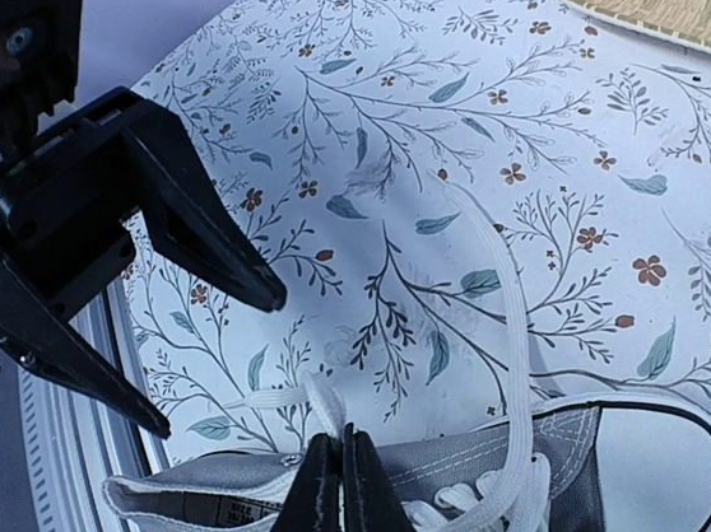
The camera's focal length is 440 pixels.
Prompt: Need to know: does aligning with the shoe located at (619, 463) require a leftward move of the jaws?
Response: no

